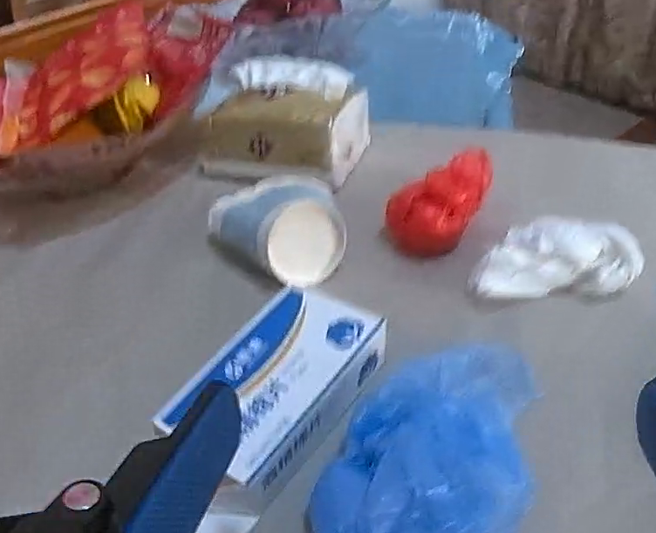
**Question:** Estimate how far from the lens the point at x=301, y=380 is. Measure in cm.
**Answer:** Roughly 22.0 cm from the viewpoint.

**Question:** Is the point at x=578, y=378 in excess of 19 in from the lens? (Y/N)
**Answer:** N

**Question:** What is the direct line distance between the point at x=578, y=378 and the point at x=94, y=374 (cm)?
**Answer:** 25.4 cm or so.

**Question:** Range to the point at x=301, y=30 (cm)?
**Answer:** It's about 54.9 cm away.

